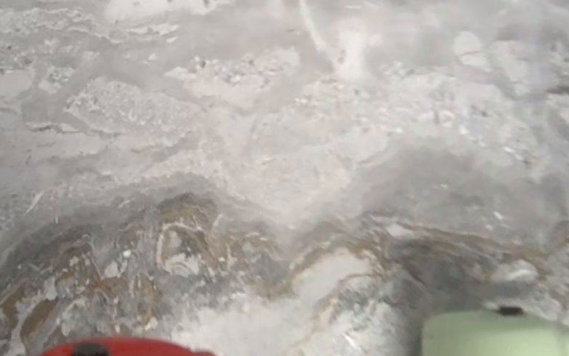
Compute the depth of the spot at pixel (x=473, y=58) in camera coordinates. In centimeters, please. ~20.8 centimeters
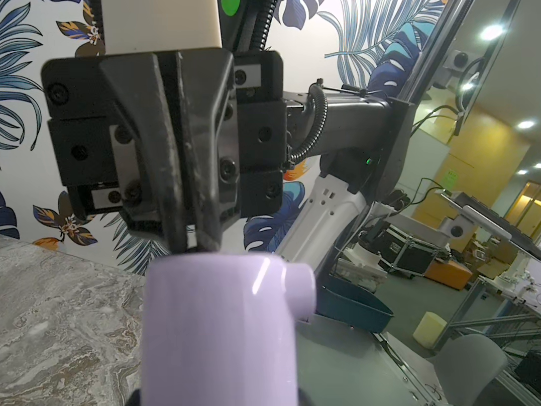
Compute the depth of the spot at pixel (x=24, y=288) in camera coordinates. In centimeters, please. ~47.7 centimeters
